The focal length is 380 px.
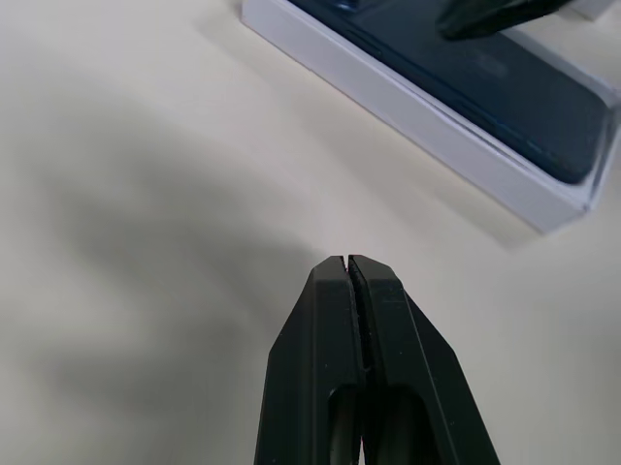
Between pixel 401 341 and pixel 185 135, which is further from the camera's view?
pixel 185 135

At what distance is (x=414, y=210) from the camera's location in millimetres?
162

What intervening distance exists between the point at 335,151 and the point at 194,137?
60 millimetres

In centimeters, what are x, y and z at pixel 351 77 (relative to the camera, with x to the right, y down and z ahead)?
(1.9, -7.1, 17.4)

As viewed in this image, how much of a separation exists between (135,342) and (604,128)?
0.22 m

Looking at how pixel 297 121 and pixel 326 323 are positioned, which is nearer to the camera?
pixel 326 323

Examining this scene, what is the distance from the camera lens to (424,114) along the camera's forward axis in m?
0.17

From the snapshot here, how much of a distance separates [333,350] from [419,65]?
144 millimetres

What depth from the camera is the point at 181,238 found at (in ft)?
0.44

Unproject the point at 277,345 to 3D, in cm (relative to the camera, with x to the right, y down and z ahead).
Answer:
(-0.6, 1.9, 6.6)

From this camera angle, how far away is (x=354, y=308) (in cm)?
7.1

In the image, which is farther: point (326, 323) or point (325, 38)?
point (325, 38)

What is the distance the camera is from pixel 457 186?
0.567 ft

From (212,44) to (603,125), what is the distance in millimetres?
191

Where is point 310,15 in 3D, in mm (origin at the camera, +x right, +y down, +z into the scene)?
(0, -98, 170)

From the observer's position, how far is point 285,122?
170mm

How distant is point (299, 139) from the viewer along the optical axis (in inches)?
6.58

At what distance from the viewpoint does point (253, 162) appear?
0.16m

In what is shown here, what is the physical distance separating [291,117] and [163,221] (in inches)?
2.94

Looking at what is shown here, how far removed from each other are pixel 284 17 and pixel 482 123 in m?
0.10

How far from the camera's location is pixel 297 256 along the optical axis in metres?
0.14
